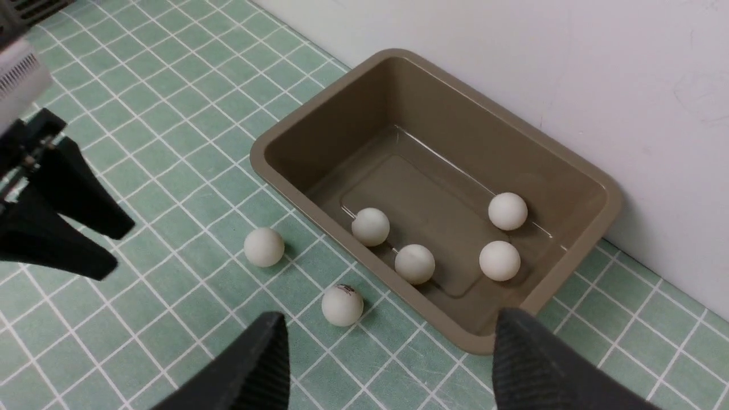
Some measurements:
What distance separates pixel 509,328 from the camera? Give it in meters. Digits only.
0.105
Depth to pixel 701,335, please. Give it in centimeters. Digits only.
50.5
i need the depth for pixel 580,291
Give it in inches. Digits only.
20.8
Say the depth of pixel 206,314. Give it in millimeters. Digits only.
506
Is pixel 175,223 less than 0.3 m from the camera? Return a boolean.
False
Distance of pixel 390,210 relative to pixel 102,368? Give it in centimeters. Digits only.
31.9
